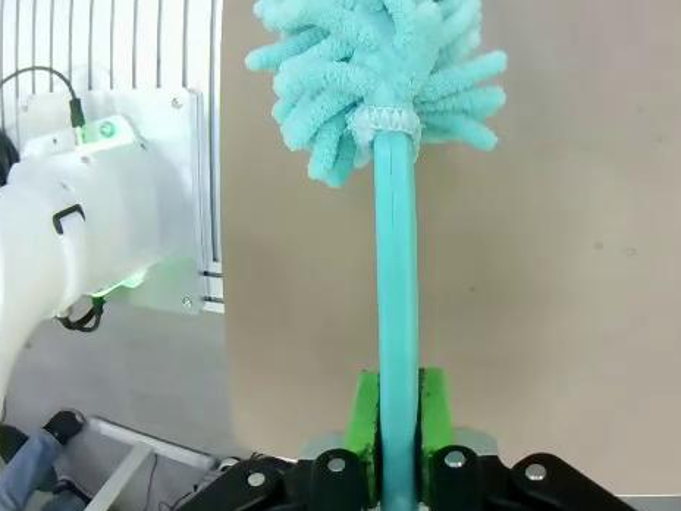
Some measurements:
Input: Say which is more distant from the camera: pixel column 60, row 215 or pixel column 172, row 378.
Output: pixel column 172, row 378
Input: Pixel column 82, row 388: how much farther than pixel column 464, row 137? In millimetres, please. Digits only.
Output: 1514
Input: Which is nearest the camera out of pixel column 402, row 323 and pixel column 245, row 40?
Output: pixel column 402, row 323
Input: Say the depth of pixel column 87, row 290. In millimetres, please. Digits only.
Output: 416
Input: I want to know how far pixel column 87, row 290 is from pixel column 60, row 215. In millimetres, please. Digits only.
Output: 75
Input: How far are pixel column 172, row 378 and pixel column 402, row 323 from each other? In millimetres, please. Digits only.
Output: 1541
